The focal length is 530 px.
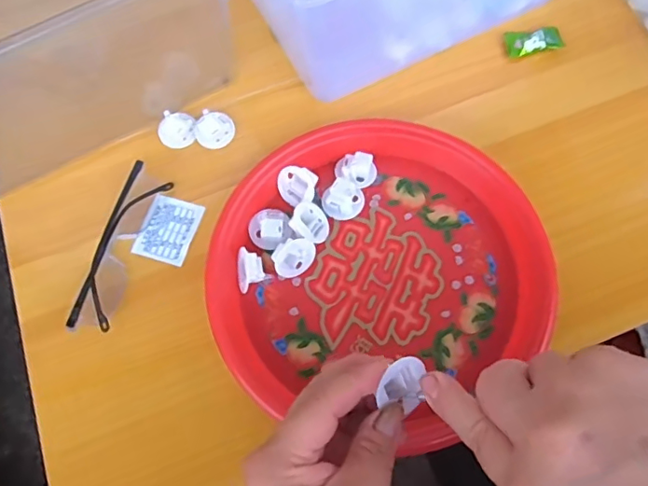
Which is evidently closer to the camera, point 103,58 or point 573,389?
point 573,389

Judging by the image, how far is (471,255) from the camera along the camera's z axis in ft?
1.300

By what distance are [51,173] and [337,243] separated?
25.1cm

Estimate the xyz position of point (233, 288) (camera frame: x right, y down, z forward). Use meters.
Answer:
(-0.065, 0.033, 0.381)

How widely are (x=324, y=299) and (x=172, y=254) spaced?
4.85 inches

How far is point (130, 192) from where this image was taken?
1.324 feet

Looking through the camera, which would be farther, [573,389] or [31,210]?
[31,210]

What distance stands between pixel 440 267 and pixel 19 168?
0.349 m

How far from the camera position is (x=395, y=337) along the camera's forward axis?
0.378 m

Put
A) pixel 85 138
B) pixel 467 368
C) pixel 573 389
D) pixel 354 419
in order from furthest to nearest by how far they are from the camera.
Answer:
pixel 85 138, pixel 467 368, pixel 354 419, pixel 573 389

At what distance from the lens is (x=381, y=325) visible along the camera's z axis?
38.1 cm

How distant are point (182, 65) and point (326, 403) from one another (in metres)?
0.327

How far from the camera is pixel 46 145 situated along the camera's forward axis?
1.444ft

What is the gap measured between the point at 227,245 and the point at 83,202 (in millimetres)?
152

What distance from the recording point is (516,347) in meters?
0.356

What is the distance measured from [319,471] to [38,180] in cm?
34.5

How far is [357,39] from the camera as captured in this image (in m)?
0.448

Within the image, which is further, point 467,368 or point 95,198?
point 95,198

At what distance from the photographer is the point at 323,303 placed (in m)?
0.387

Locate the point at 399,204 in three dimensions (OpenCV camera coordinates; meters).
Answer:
(0.059, -0.030, 0.413)

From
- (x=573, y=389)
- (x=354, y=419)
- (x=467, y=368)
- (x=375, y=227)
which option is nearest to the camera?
(x=573, y=389)

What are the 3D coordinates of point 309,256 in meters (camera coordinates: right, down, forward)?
(-0.011, 0.010, 0.391)

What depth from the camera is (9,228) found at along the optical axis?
0.422 m
